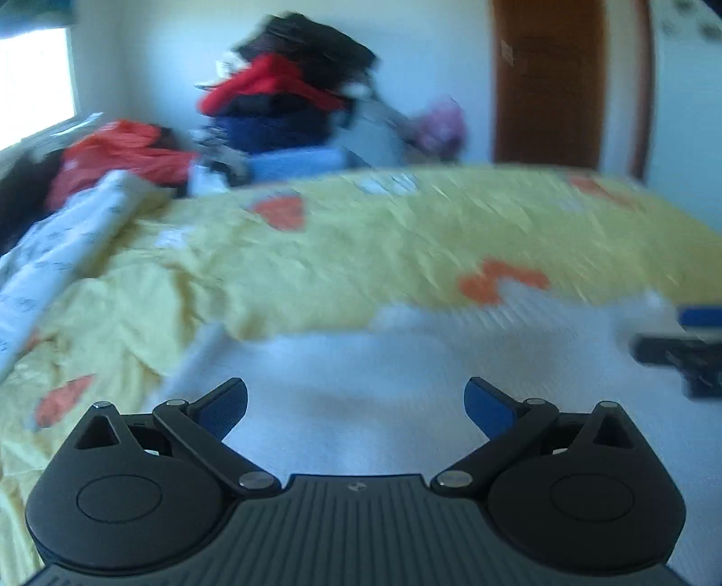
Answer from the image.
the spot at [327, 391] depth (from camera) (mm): 186
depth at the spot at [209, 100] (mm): 1375
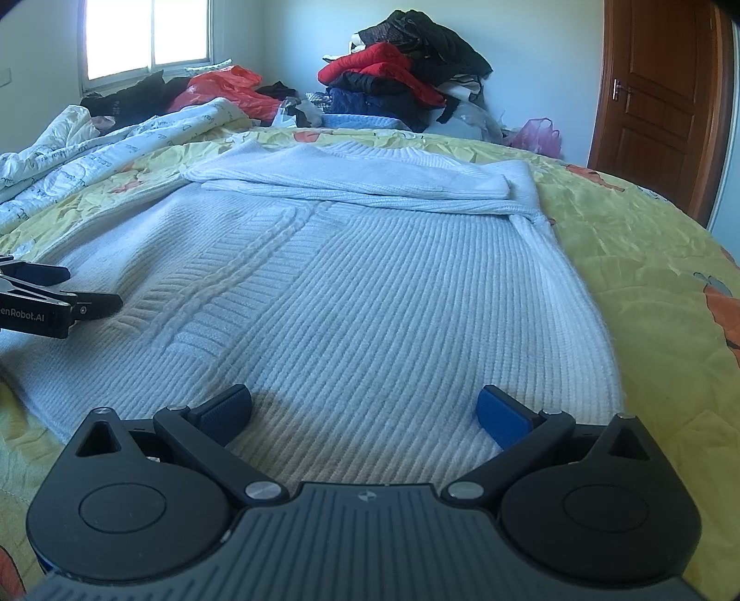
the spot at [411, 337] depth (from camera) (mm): 173
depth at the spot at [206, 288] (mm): 198
